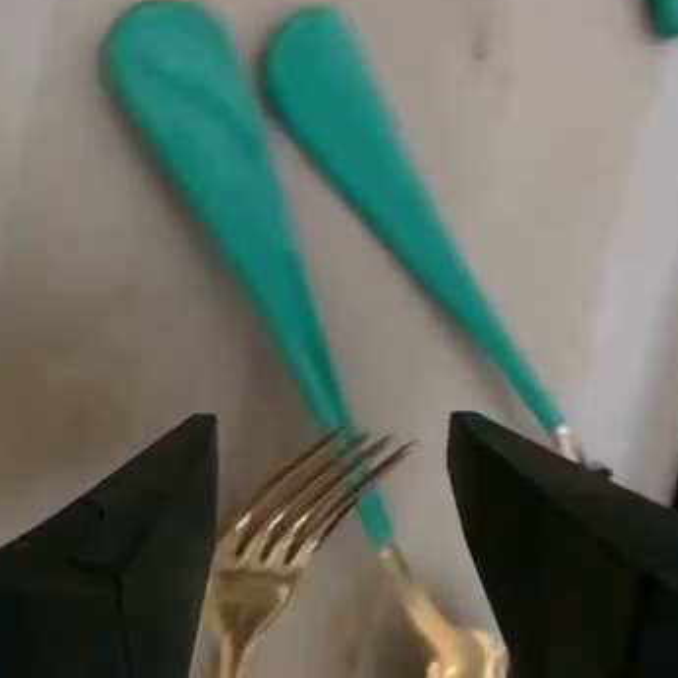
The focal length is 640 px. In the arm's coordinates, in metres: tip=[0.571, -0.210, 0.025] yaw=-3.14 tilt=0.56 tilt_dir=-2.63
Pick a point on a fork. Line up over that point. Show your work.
Fork: at (303, 502)
Spot straight below the gripper: (272, 412)
Offset right in the picture ≈ 0.006 m
Offset up in the picture ≈ -0.018 m
Picture right, in the arm's axes = (cos(yaw), sin(yaw)) = (cos(-3.14), sin(-3.14)) = (-1.000, -0.002)
Picture up, in the arm's axes = (-sin(yaw), cos(yaw)) = (0.002, -1.000)
Move = offset right * picture right + offset up * picture up = 0.006 * (-1.000, -0.002) + (-0.018) * (0.002, -1.000) = (-0.006, 0.018) m
Goal = tip + move = (0.571, -0.210) + (-0.006, 0.018) = (0.565, -0.192) m
Distance to move = sqrt((-0.006)^2 + 0.018^2) = 0.019 m
Lined up before the move (within 0.02 m)? 0.019 < 0.02, so yes
